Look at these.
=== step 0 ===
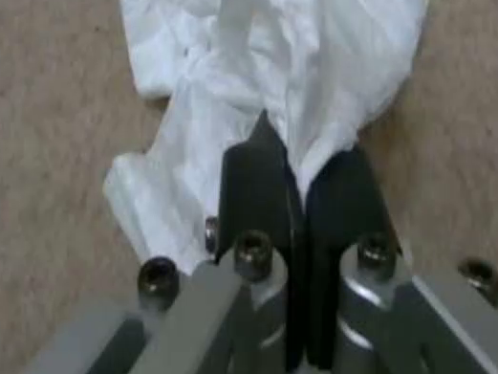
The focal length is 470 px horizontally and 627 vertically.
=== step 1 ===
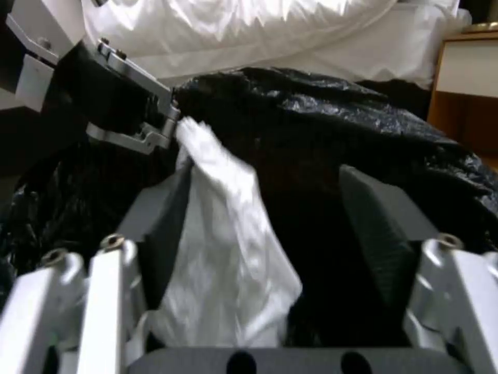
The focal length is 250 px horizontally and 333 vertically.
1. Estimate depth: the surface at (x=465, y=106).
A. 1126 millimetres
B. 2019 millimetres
A. 1126 millimetres
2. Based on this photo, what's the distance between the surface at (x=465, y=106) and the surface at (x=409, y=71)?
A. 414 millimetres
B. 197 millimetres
A. 414 millimetres
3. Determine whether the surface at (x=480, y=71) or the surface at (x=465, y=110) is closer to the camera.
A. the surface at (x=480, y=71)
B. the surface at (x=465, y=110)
A. the surface at (x=480, y=71)
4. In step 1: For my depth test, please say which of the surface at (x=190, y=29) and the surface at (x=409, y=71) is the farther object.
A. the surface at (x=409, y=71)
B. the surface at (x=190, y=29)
A. the surface at (x=409, y=71)
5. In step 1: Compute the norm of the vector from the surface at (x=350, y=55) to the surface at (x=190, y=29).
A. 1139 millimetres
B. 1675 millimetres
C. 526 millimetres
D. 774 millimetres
C. 526 millimetres
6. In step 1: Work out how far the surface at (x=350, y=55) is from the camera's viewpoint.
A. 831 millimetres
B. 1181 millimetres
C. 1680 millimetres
A. 831 millimetres
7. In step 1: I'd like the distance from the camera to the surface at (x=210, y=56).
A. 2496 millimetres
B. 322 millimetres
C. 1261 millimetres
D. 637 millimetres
D. 637 millimetres
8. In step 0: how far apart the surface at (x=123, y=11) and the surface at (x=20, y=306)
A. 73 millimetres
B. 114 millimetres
A. 73 millimetres
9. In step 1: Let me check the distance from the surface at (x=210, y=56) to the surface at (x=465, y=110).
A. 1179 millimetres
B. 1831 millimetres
A. 1179 millimetres
